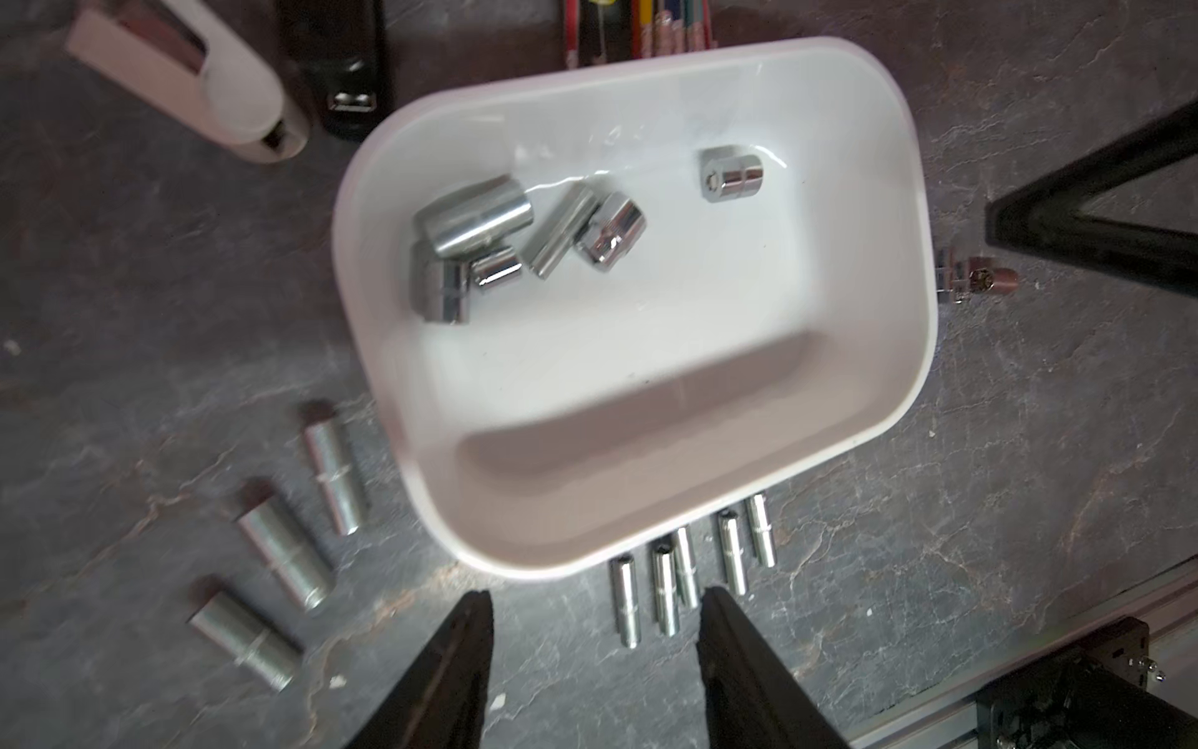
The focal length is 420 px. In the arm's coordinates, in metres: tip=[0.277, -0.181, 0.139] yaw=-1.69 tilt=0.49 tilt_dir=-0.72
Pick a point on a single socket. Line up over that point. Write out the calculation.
Single socket: pixel (730, 175)
Spot straight below the gripper: (524, 459)
Gap right in the image ≈ 0.108 m
Gap up in the image ≈ 0.139 m
Image right, in the arm's axes = (cos(yaw), sin(yaw)) = (cos(-1.69), sin(-1.69)) = (-0.119, -0.993)
Image up, in the arm's axes = (-sin(yaw), cos(yaw)) = (0.993, -0.119)
Move = gap right · image right + gap up · image up = 0.108 · (-0.119, -0.993) + 0.139 · (0.993, -0.119) = (0.125, -0.124) m
Goal = tip + move = (0.277, -0.181) + (0.125, -0.124) = (0.402, -0.305) m
Length of the move = √(0.125² + (-0.124)²) = 0.176 m
Lined up before moving (within 0.02 m)? 0.176 ≥ 0.02, so no
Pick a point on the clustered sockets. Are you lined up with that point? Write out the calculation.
Clustered sockets: pixel (473, 217)
Spot straight below the gripper: (524, 459)
Gap right in the image ≈ -0.023 m
Gap up in the image ≈ 0.107 m
Image right, in the arm's axes = (cos(yaw), sin(yaw)) = (cos(-1.69), sin(-1.69)) = (-0.119, -0.993)
Image up, in the arm's axes = (-sin(yaw), cos(yaw)) = (0.993, -0.119)
Move = gap right · image right + gap up · image up = -0.023 · (-0.119, -0.993) + 0.107 · (0.993, -0.119) = (0.109, 0.010) m
Goal = tip + move = (0.277, -0.181) + (0.109, 0.010) = (0.386, -0.171) m
Length of the move = √(0.109² + 0.010²) = 0.109 m
Lined up (within 0.02 m)? 0.109 ≥ 0.02, so no
